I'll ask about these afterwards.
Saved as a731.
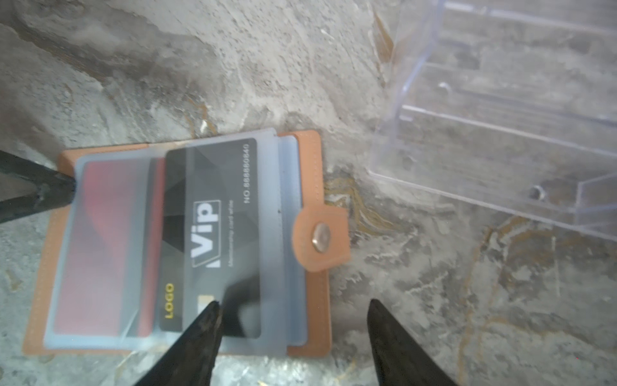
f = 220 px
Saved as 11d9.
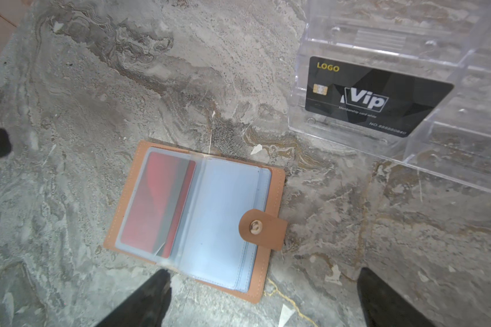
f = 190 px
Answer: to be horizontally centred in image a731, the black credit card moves right.
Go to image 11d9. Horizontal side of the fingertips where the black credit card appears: right
